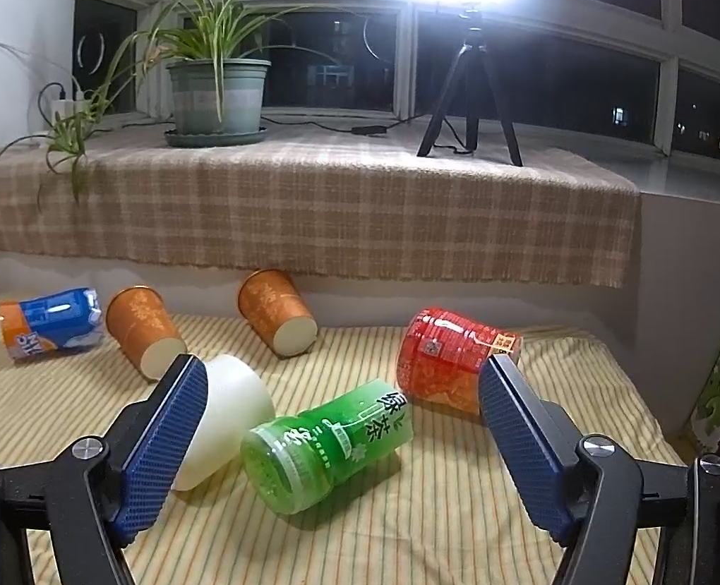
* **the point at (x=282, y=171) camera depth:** 439 mm
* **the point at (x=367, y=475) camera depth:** 311 mm
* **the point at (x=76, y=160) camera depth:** 417 mm
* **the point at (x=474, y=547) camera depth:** 249 mm
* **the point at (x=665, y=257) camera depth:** 484 mm
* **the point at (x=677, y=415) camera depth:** 612 mm
